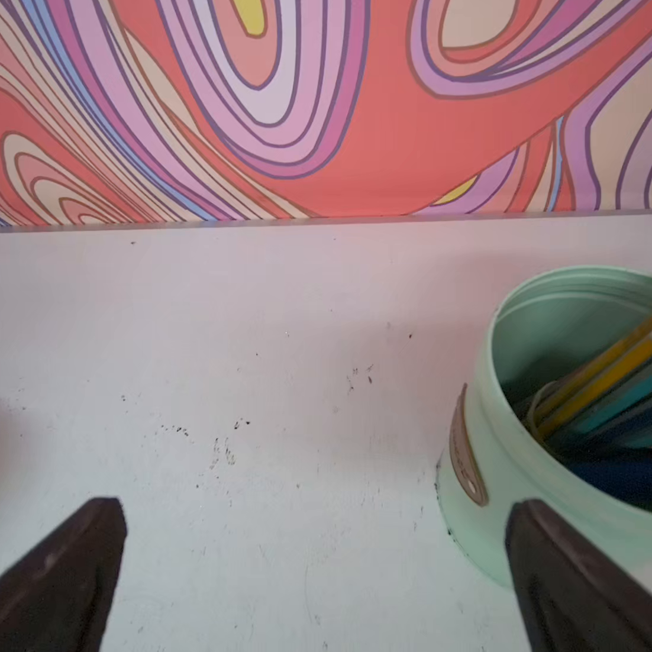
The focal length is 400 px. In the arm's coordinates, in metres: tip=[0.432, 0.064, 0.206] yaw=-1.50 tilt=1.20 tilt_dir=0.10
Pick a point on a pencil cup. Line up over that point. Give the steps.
Pencil cup: at (572, 310)
Going straight down, the gripper lands at: (348, 618)
Offset right in the picture ~ 0.119 m
Offset up in the picture ~ 0.103 m
Picture right, in the arm's axes = (cos(yaw), sin(yaw)) = (cos(-1.50), sin(-1.50)) = (0.071, -0.997)
Picture up, in the arm's axes = (-sin(yaw), cos(yaw)) = (0.997, 0.071)
Move = offset right * picture right + offset up * picture up = 0.119 * (0.071, -0.997) + 0.103 * (0.997, 0.071) = (0.111, -0.111) m
Goal = tip + move = (0.432, 0.064) + (0.111, -0.111) = (0.543, -0.047) m
Distance to move = sqrt(0.111**2 + (-0.111)**2) = 0.157 m
Lined up before the move (within 0.02 m)? 0.157 >= 0.02, so no
